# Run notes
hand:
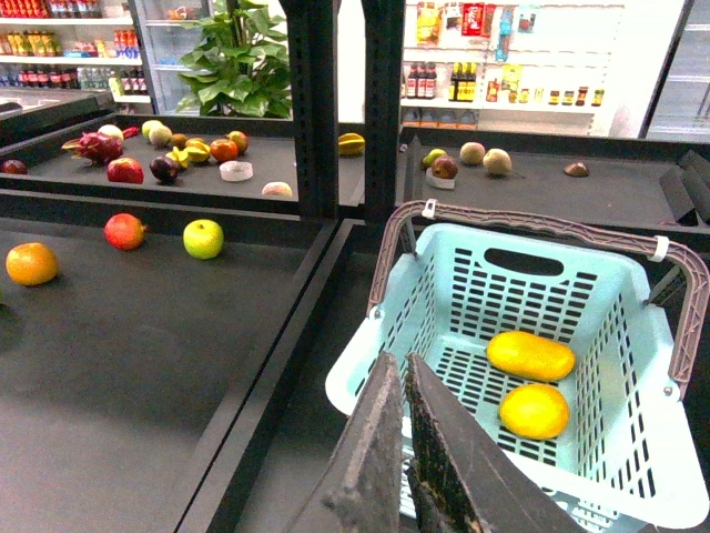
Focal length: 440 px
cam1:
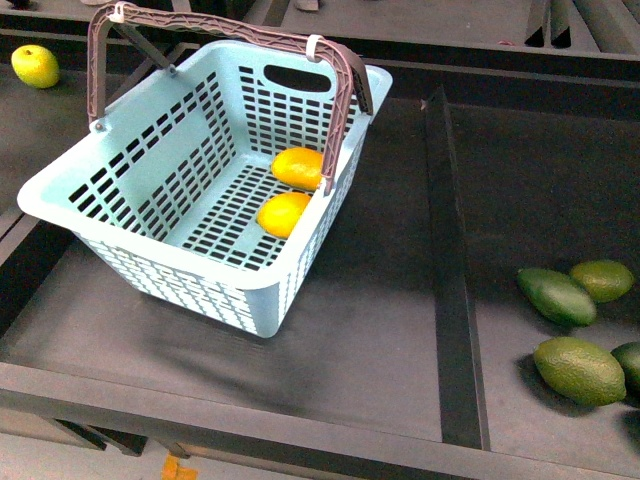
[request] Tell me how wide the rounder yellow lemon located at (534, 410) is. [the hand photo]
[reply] 86 millimetres
